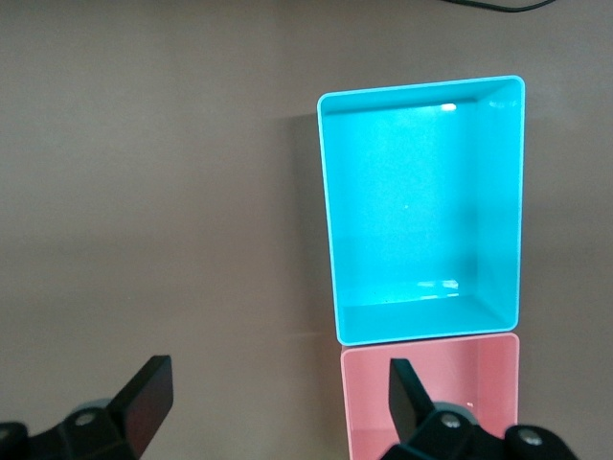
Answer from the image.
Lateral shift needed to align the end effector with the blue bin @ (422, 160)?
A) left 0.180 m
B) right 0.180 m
B)
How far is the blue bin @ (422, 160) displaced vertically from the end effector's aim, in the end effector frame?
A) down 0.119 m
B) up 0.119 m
B)
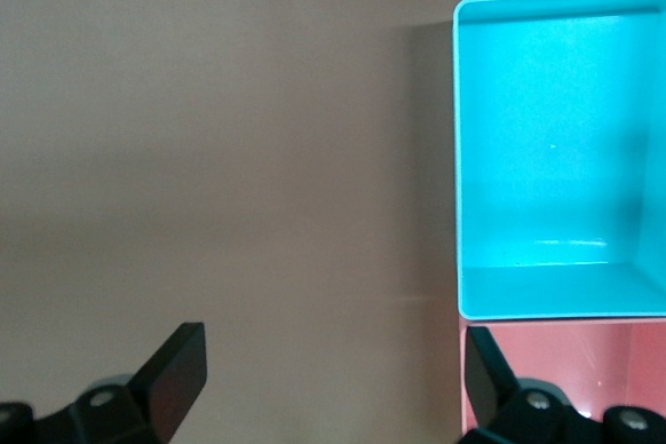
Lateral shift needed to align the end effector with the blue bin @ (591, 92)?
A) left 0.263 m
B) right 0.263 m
B)
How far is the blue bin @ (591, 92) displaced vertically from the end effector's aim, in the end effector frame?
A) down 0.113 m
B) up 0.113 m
B)
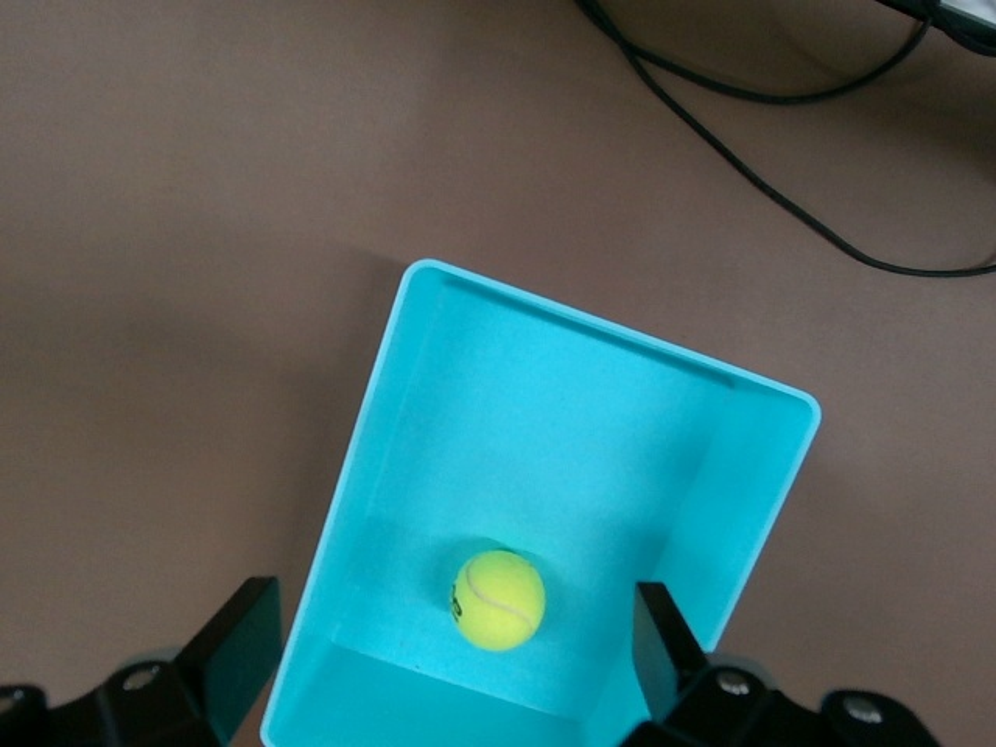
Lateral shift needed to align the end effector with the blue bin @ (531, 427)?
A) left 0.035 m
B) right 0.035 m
B)
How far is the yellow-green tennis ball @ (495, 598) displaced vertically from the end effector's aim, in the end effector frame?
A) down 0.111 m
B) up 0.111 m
A)
